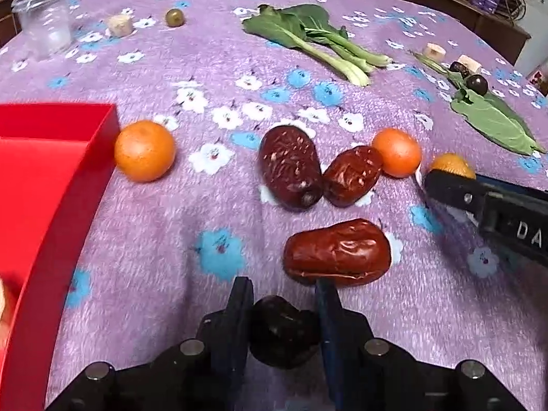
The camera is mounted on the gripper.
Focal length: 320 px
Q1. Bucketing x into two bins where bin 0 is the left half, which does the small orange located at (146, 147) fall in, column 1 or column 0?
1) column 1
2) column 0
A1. 2

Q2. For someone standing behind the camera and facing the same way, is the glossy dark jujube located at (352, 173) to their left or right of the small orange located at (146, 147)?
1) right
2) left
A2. 1

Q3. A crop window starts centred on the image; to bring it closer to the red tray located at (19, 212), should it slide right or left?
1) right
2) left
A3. 2

